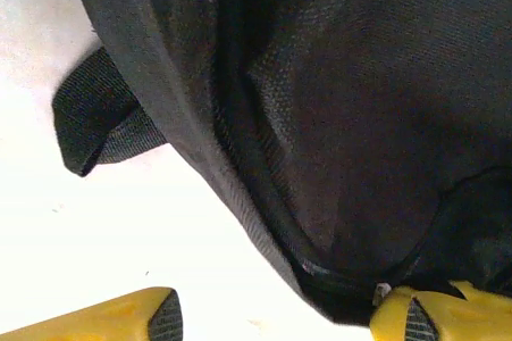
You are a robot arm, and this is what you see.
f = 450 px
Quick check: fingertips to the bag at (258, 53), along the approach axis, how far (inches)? About 0.5 inches.
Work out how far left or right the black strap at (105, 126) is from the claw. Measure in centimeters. Left: 7.7 centimeters.
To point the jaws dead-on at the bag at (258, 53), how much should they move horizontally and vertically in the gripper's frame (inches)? Left: 0.3 inches; up: 2.0 inches.
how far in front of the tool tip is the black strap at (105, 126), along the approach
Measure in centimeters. About 9.7 centimeters.
